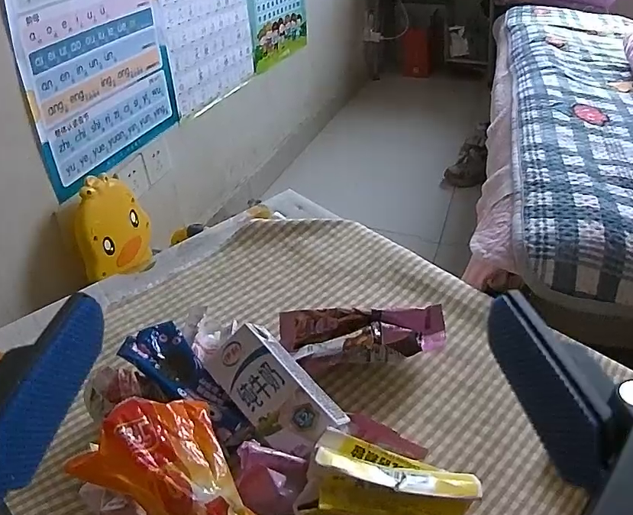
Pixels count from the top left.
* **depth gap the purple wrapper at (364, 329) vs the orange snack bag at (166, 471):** 15.8 centimetres
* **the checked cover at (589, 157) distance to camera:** 61.5 centimetres
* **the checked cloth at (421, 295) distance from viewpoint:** 49.9 centimetres
